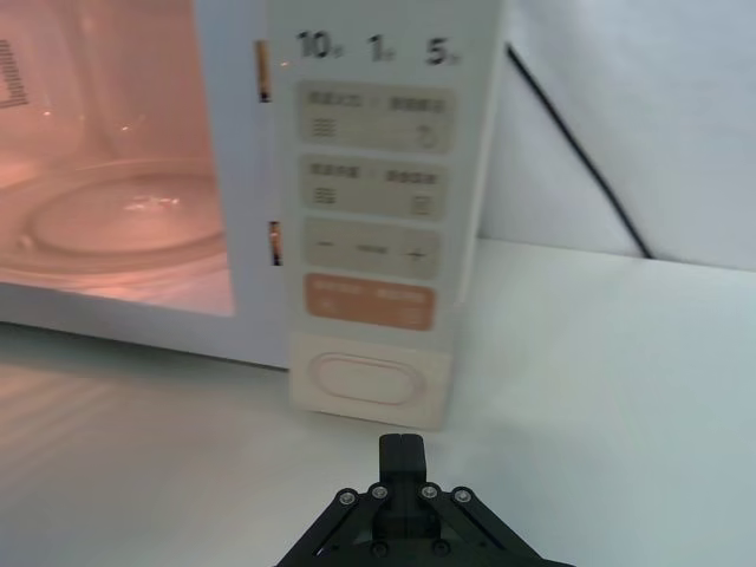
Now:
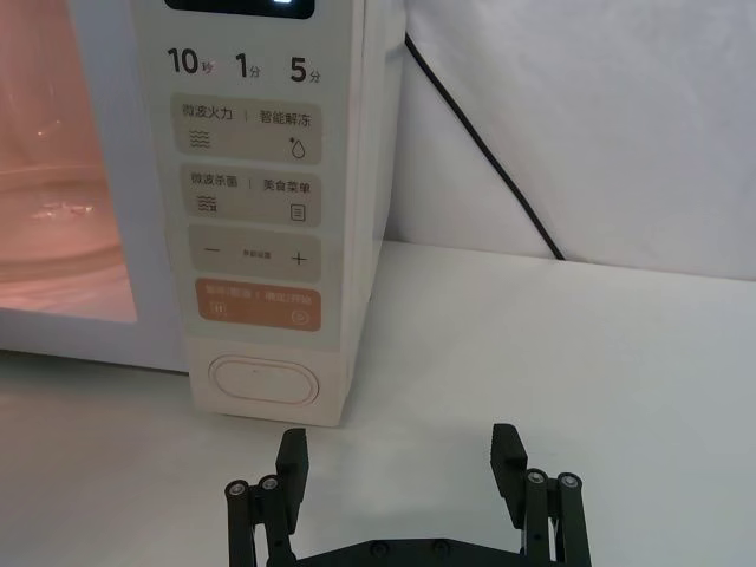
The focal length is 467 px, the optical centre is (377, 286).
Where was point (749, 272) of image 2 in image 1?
out of view
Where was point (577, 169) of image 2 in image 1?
[675, 162]
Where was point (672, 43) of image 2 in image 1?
out of view
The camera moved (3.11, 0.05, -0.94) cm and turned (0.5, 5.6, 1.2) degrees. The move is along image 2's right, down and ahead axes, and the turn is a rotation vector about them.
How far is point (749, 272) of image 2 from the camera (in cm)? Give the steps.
Match in image 1: out of view, so can't triangulate
Depth ≈ 47.5 cm
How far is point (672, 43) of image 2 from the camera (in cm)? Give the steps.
Match in image 1: out of view, so can't triangulate
Depth ≈ 38.3 cm
